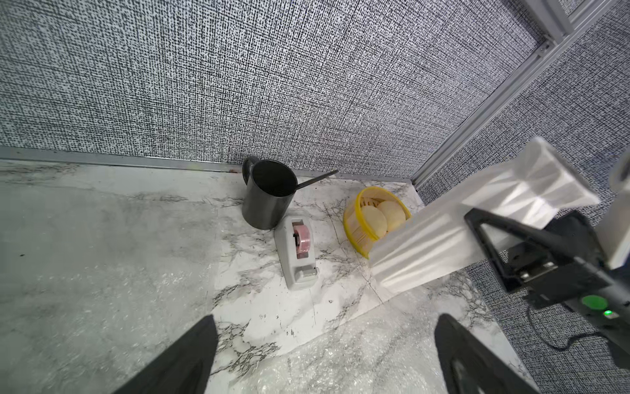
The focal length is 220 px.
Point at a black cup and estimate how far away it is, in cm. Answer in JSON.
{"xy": [270, 178], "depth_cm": 39.9}
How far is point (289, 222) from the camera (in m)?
0.387
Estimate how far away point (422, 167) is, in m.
0.756
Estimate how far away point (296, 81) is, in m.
0.405
